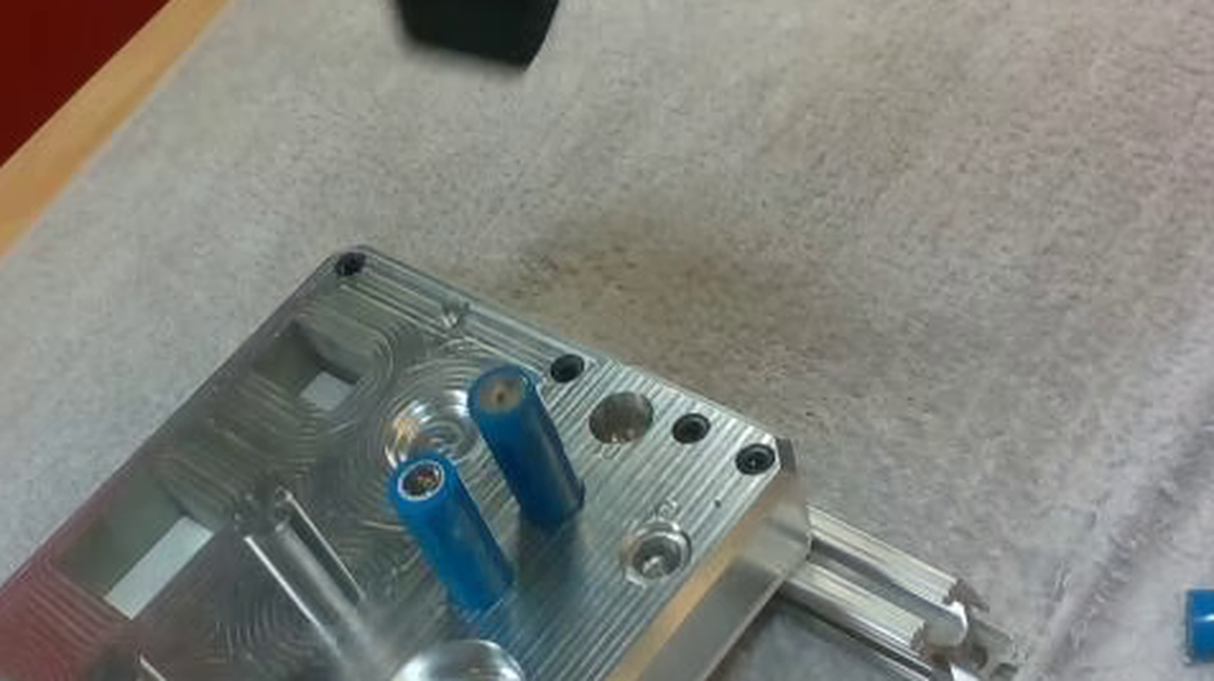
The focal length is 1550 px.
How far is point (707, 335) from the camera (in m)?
0.518
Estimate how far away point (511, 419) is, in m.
0.386
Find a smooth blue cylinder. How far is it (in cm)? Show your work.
Position in the image: (432, 501)
Opposite edges: (421, 549), (480, 515)
Apparent size = √((480 - 421)² + (549 - 515)²) = 68 px
True size ≈ 1.7 cm
Distance from the camera = focal length × true size / apparent size = 1550 × 1.7 / 68 = 38.8 cm
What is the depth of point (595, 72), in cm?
60.9
